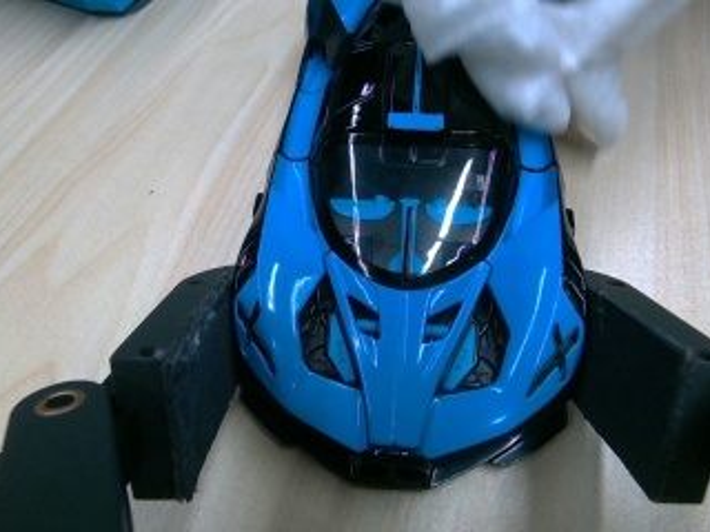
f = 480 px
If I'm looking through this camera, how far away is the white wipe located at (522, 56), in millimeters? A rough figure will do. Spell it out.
ninety-eight millimetres
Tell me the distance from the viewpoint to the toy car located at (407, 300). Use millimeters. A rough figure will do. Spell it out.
eighty millimetres
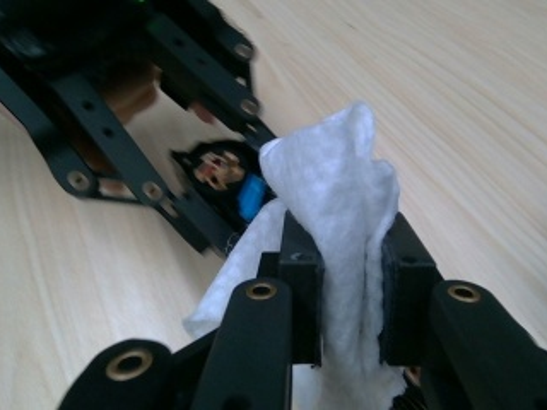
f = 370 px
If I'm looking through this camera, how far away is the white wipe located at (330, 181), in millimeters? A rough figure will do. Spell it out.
eighty-five millimetres
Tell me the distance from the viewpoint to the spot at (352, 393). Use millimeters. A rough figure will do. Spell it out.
eighty-seven millimetres
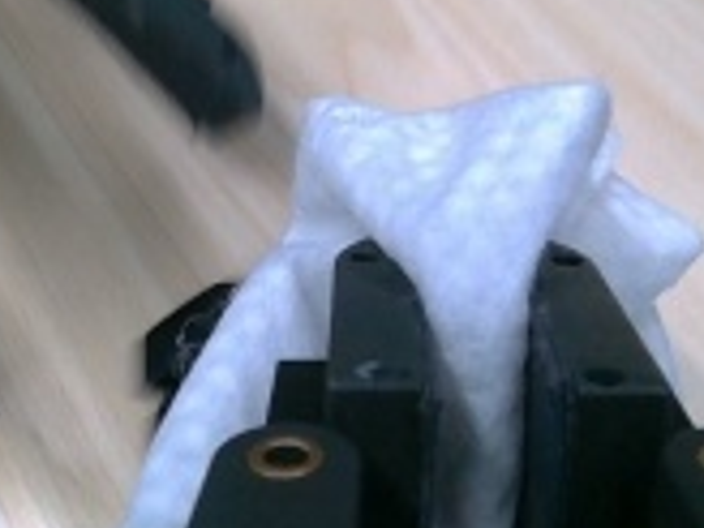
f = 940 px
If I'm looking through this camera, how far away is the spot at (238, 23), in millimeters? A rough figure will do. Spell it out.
two hundred millimetres
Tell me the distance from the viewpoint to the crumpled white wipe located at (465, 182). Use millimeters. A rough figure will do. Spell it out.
eighty-four millimetres
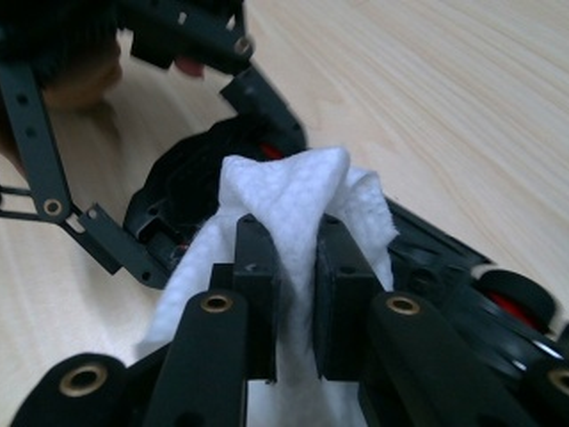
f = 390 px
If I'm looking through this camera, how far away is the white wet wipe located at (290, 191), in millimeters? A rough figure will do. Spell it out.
eighty-seven millimetres
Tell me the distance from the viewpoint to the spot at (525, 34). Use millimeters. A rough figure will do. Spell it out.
two hundred forty millimetres
